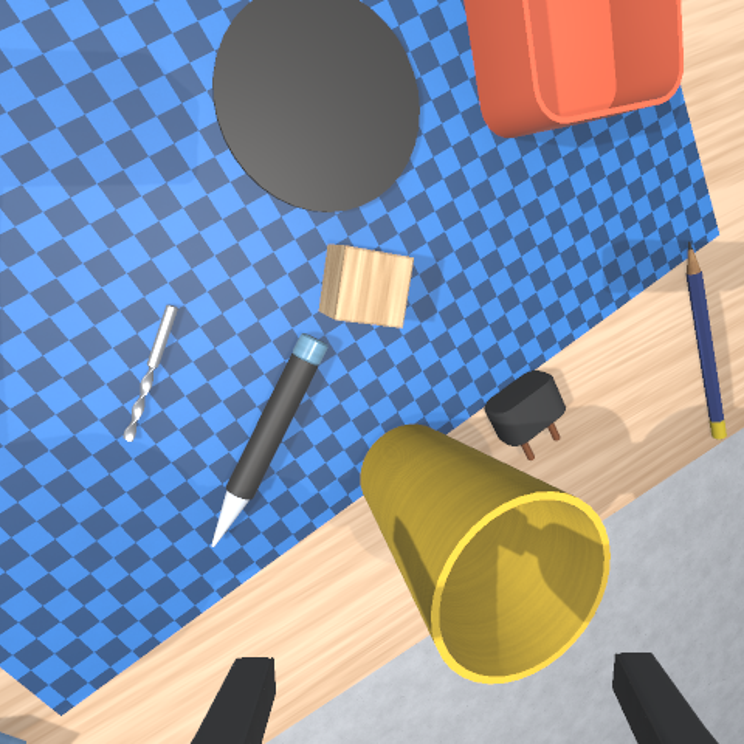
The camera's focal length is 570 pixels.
Prompt: Please give the horizontal and the vertical move that line up the jaws with the drill bit.
Response: Left by 11.5 cm and up by 5.4 cm.

Prompt: Am I closer to the cup or to the pencil at (706, 346)?
Response: The cup.

Prompt: What lateral offset separates the cube at (365, 285) from the gripper's fingertips?
Response: Left by 2.7 cm.

Prompt: What lateral and vertical jog brings the TCP onto the line toward the coaster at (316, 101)?
Response: Left by 4.7 cm and up by 16.2 cm.

Prompt: If the end effector should aim straight at the plug, what in-plane move is needed?
Response: Right by 5.3 cm and up by 1.9 cm.

Prompt: Figure out the distance from the fingertips to the marker at (270, 428).
Response: 14.2 cm.

Prompt: would 20 cm of forward travel leave the gripper short of point (36, 592)
(Y/N)
Response: N.

Prompt: Up-down offset from the TCP line to the cube at (365, 285), per the wrist camera?
Response: Up by 8.7 cm.

